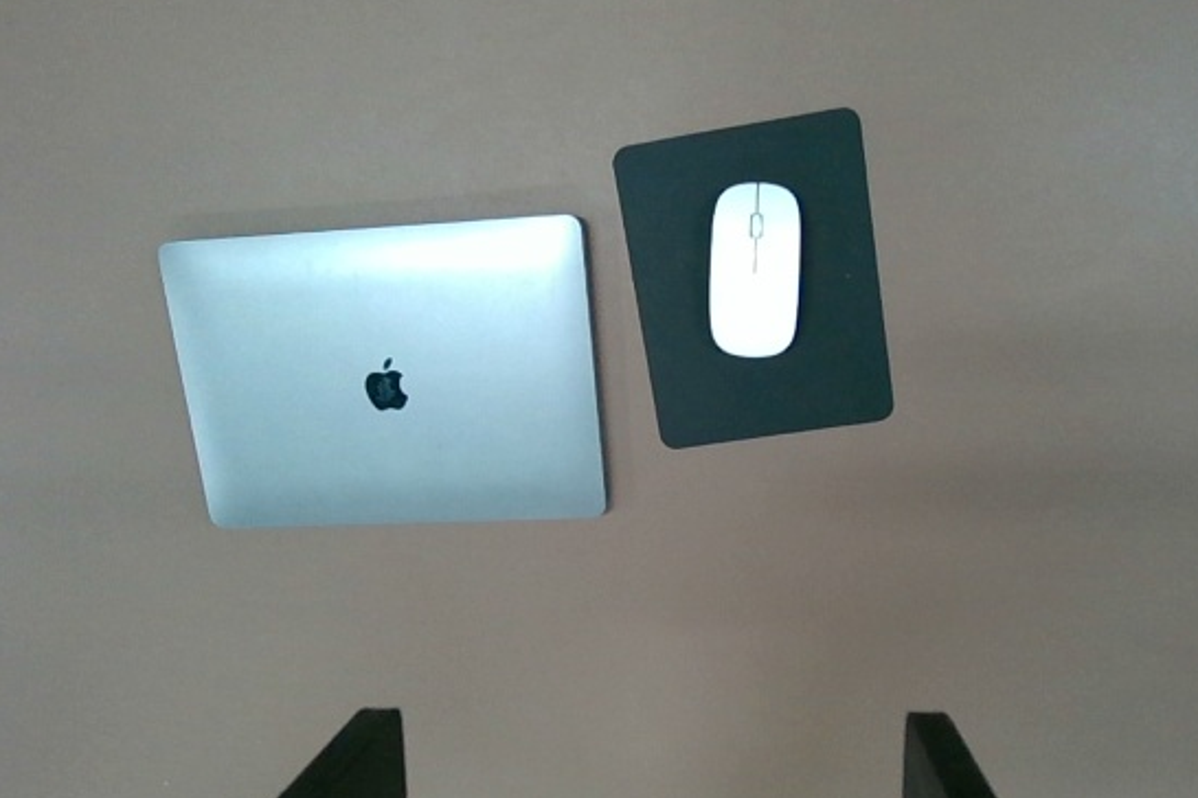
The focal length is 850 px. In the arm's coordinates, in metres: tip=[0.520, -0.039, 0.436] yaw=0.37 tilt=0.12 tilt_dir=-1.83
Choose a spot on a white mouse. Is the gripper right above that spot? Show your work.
White mouse: pixel (755, 233)
Spot straight below the gripper: (738, 405)
Error right in the image ≈ 0.014 m
Error up in the image ≈ 0.116 m
Image right, in the arm's axes = (cos(yaw), sin(yaw)) = (cos(0.37), sin(0.37)) = (0.932, 0.362)
Image up, in the arm's axes = (-sin(yaw), cos(yaw)) = (-0.362, 0.932)
Move = error right * image right + error up * image up = 0.014 * (0.932, 0.362) + 0.116 * (-0.362, 0.932) = (-0.029, 0.113) m
New position = tip + move = (0.520, -0.039) + (-0.029, 0.113) = (0.491, 0.074) m
Length of the move = sqrt((-0.029)^2 + 0.113^2) = 0.117 m
Lined up (within 0.02 m)? 0.117 >= 0.02, so no
